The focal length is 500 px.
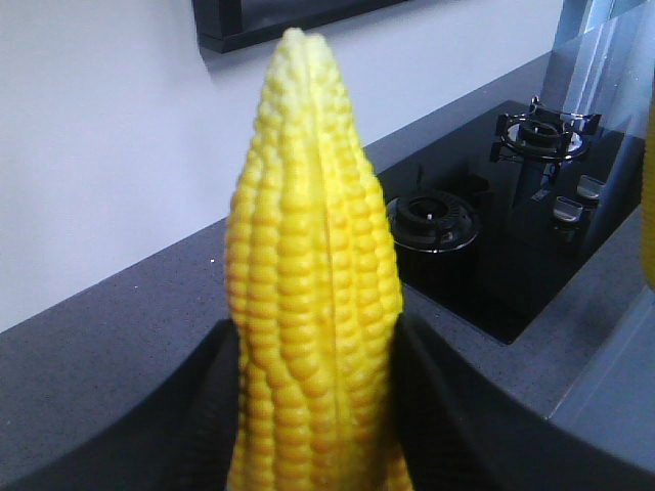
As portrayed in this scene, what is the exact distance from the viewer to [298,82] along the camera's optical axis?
0.336 feet

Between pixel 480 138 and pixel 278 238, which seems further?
pixel 480 138

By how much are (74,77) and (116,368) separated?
34.0 centimetres

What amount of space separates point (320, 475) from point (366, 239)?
5.0 centimetres

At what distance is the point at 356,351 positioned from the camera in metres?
0.106

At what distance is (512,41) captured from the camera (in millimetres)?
1282

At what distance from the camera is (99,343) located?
24.28 inches

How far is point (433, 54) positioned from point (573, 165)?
360mm

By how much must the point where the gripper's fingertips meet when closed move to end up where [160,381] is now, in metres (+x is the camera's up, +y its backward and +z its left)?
(-0.147, -0.451, 0.175)

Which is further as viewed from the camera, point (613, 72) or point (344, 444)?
point (613, 72)

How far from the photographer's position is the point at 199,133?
72.6cm

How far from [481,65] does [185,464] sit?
129.7 cm

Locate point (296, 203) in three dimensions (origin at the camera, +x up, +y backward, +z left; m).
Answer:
(0.004, -0.101, 0.004)

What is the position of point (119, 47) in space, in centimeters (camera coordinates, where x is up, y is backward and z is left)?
(21.1, -60.5, 23.4)

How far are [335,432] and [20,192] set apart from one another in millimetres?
599

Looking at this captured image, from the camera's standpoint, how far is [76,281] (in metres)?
0.680

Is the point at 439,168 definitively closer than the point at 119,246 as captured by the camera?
No

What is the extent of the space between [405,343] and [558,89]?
1302mm

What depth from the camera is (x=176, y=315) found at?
0.648m

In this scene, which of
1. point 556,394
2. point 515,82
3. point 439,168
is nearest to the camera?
point 556,394

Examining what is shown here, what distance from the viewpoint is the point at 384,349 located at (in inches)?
4.34

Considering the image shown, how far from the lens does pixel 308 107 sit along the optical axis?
0.335 ft

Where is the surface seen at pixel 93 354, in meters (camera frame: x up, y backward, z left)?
(-0.155, -0.603, 0.263)

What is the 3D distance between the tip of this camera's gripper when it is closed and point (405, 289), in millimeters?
569

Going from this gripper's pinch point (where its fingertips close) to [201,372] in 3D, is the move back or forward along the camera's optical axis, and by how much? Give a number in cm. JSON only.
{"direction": "back", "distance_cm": 3.0}

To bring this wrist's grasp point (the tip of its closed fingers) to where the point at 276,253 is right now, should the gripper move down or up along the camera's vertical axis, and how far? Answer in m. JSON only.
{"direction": "up", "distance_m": 0.024}

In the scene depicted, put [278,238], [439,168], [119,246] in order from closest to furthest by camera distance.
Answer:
[278,238], [119,246], [439,168]
